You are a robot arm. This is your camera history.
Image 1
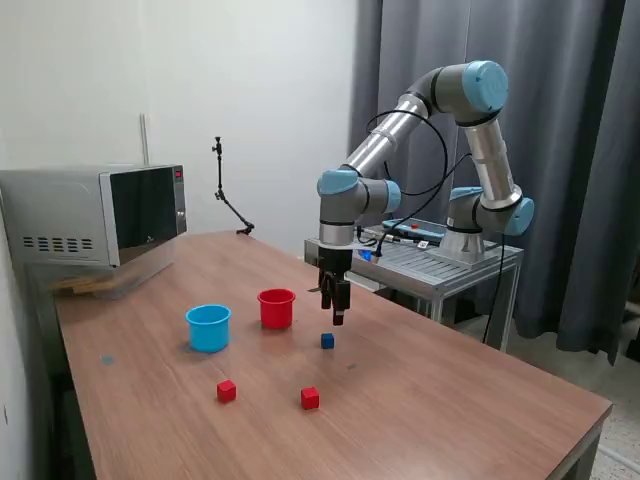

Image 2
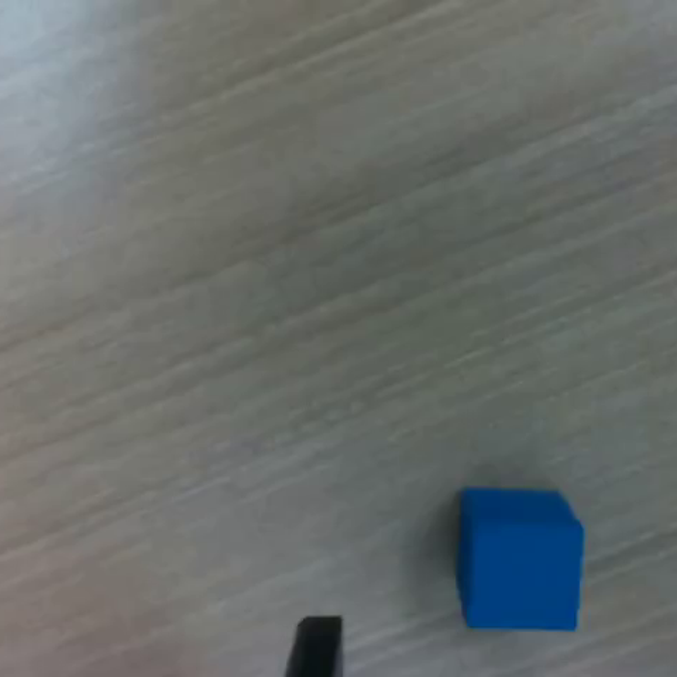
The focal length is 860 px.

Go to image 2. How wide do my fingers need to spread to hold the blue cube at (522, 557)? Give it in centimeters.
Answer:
3.0cm.
